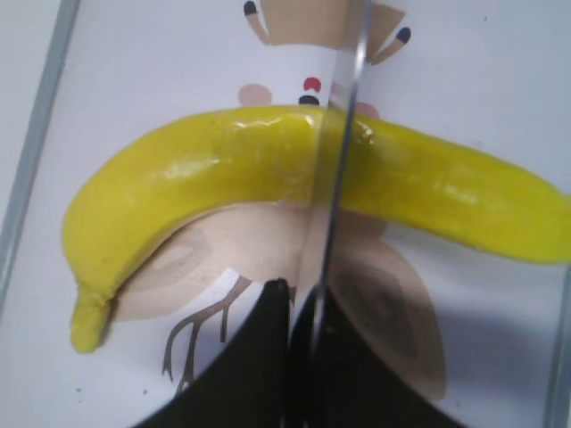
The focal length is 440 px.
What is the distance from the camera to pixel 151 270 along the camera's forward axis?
0.168m

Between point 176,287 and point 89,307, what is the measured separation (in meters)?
0.030

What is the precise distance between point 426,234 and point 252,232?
0.213 feet

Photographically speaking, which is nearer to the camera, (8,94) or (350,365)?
(350,365)

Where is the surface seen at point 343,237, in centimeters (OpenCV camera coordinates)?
(2.1, 1.3, 16.4)

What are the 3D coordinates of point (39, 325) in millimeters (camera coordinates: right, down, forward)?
(-95, 48, 169)

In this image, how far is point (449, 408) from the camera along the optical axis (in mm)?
159

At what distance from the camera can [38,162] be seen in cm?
17.3

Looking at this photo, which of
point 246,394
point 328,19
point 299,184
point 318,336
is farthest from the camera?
point 328,19

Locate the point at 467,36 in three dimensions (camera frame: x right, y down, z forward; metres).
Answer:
(0.067, -0.062, 0.164)

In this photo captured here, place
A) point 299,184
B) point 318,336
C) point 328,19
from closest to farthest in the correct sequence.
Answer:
point 318,336, point 299,184, point 328,19

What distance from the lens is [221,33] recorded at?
0.557 feet

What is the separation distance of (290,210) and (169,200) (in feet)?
0.149

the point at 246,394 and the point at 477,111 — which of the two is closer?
the point at 246,394

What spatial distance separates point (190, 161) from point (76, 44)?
7.6 centimetres

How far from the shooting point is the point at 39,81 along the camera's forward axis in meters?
0.174

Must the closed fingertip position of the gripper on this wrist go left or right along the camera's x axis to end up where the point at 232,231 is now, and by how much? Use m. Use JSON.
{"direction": "left", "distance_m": 0.023}

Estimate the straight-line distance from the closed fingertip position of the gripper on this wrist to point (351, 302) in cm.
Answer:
4.7

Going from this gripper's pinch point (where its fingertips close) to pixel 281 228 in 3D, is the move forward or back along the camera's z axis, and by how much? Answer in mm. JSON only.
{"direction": "forward", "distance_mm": 45}

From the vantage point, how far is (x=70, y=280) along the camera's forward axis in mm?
170

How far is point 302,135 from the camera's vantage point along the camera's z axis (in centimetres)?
14.8

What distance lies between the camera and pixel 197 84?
6.67 inches

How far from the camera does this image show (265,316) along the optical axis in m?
0.097

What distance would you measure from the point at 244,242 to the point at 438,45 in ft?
0.340

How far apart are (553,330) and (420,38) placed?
4.58 inches

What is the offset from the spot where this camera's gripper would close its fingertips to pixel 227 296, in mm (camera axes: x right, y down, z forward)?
(-25, 3, 45)
